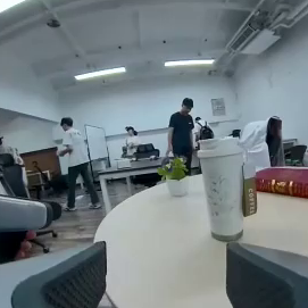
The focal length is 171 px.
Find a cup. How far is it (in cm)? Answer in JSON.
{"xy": [222, 188], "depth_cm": 29.6}
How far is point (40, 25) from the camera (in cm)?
232.9
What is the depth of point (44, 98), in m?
4.366
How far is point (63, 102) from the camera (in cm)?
516.6
